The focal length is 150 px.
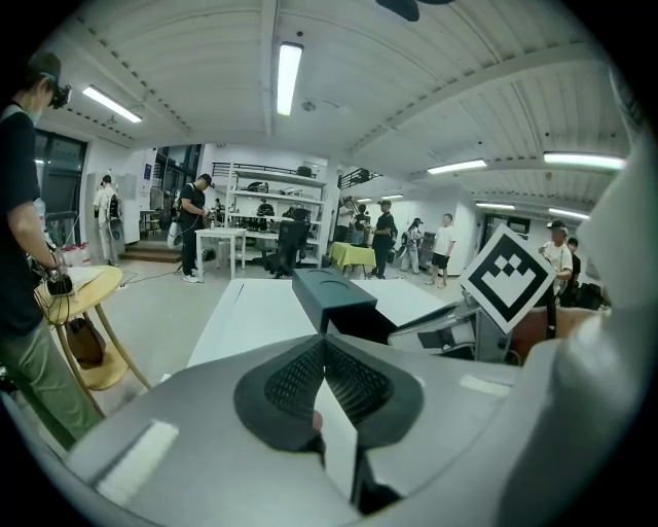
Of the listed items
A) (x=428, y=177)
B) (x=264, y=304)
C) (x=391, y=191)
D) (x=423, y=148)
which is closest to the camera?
(x=264, y=304)

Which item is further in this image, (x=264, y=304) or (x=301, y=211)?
(x=301, y=211)

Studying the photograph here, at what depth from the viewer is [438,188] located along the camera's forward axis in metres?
4.126

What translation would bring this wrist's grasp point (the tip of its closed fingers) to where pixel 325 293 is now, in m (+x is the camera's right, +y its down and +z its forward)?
(-0.005, 0.025, 0.251)

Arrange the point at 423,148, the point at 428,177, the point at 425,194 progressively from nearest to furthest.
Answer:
the point at 423,148 → the point at 428,177 → the point at 425,194

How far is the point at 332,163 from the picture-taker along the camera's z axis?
3.369 metres

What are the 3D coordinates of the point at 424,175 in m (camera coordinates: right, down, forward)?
(2.750, -2.349, 3.529)

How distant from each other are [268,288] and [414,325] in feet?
1.451

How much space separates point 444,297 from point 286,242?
3186 mm

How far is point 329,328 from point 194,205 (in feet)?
8.220

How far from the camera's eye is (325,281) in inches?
17.34

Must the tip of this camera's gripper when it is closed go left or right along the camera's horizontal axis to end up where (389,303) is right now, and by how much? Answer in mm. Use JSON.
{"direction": "right", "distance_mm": 217}

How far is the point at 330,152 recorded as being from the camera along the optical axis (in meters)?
3.274

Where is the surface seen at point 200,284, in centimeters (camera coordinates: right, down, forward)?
(-181.2, 35.3, 192.0)

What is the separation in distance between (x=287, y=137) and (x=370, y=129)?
184.8cm

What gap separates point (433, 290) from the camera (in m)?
2.999

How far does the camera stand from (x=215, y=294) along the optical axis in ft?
5.825

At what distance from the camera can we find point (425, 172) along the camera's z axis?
3.487 meters

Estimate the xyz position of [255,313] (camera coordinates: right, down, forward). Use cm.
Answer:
(-17.2, 13.2, 35.9)

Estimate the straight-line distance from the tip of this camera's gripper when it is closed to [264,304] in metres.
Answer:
0.351

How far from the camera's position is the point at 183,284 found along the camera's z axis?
5.930 ft

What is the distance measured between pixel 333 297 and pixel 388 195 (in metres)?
6.354

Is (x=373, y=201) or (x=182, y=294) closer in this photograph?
(x=182, y=294)

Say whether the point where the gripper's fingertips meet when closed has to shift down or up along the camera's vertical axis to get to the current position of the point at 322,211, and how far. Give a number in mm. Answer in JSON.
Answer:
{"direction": "up", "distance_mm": 1190}

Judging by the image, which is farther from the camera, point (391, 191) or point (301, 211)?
point (391, 191)

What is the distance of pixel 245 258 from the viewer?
9.214 feet

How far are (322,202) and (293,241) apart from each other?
5.203ft
